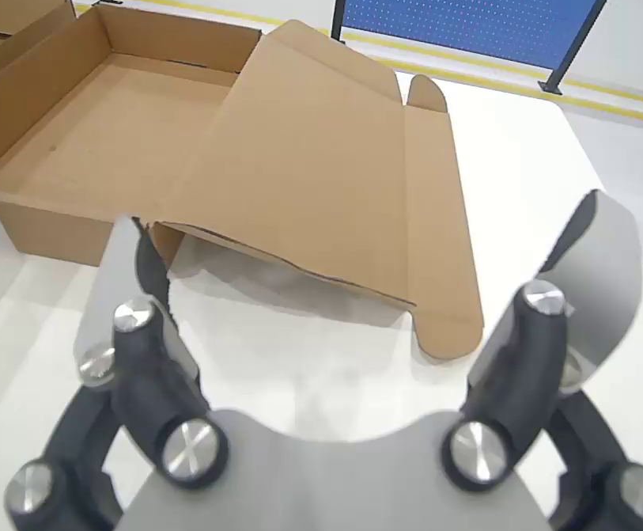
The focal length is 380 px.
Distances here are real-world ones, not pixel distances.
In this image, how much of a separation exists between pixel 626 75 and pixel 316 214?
2.857 meters

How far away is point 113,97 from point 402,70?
204.2 cm

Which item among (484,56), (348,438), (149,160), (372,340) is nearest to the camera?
(348,438)

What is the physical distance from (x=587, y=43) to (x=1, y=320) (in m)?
2.820

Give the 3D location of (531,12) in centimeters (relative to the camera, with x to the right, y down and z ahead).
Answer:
(123.3, -145.7, 189.9)

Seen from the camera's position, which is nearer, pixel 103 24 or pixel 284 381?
pixel 284 381

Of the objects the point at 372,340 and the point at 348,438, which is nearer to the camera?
the point at 348,438

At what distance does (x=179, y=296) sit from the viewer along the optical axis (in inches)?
12.15

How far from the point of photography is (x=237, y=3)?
2121mm

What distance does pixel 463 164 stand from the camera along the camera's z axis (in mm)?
438

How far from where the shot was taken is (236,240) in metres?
0.260

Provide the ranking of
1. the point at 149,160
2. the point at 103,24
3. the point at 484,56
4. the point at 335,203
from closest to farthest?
1. the point at 335,203
2. the point at 149,160
3. the point at 103,24
4. the point at 484,56

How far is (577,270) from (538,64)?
2780 mm

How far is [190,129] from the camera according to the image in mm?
411

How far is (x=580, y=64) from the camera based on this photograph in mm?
2066

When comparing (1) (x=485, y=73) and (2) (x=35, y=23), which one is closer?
(2) (x=35, y=23)

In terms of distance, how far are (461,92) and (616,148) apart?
196.1 cm

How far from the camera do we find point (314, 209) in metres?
0.314

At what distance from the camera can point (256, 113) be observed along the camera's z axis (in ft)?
1.147

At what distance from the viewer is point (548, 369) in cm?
7.1

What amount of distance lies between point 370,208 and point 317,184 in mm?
56

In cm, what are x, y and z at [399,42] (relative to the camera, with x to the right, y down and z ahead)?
(49.9, -140.6, 218.3)

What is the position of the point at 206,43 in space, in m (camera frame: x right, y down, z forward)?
(-0.151, -0.285, 0.454)
